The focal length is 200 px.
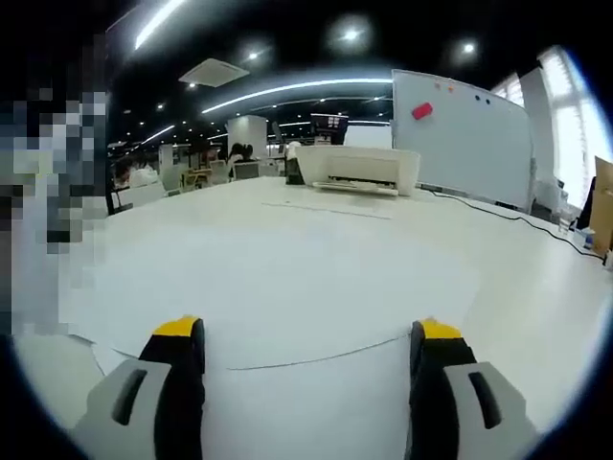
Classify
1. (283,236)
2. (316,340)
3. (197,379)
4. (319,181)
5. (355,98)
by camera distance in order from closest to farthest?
(197,379), (316,340), (283,236), (319,181), (355,98)

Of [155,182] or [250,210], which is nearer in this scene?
[250,210]

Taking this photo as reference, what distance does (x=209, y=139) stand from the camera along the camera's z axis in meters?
4.817

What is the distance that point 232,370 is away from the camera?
83 millimetres

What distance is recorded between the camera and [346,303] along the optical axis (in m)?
0.140

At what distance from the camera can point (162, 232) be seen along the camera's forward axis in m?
0.274

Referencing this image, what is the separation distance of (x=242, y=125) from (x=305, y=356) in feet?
20.281

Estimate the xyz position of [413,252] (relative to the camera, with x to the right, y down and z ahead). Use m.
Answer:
(0.126, 0.023, 0.216)

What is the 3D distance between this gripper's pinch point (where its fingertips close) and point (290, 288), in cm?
4.0

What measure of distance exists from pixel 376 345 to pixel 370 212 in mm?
317

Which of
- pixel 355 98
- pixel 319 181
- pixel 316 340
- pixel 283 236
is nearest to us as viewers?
pixel 316 340

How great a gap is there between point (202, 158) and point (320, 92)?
3620mm

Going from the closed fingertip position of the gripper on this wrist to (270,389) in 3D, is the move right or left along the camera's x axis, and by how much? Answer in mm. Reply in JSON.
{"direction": "left", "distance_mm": 29}

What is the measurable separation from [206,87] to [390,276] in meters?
4.619

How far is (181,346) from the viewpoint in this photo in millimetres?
71

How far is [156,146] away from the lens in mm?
4256

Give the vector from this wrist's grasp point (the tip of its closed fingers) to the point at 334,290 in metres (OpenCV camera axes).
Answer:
(0.011, -0.009, 0.028)

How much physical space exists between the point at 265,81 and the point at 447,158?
3.971 meters

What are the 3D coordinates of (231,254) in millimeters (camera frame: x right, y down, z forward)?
(-84, 24, 212)

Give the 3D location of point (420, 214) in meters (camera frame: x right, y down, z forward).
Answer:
(0.242, -0.041, 0.383)

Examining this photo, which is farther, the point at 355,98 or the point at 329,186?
the point at 355,98

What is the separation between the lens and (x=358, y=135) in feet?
2.751

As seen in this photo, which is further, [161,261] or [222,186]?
[222,186]

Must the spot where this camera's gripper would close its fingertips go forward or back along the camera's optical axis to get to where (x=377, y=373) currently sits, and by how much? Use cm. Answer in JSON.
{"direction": "back", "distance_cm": 4.5}

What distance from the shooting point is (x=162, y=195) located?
5.372 feet

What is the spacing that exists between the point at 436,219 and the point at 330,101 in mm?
5663

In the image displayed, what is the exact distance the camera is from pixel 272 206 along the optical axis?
42.4 cm
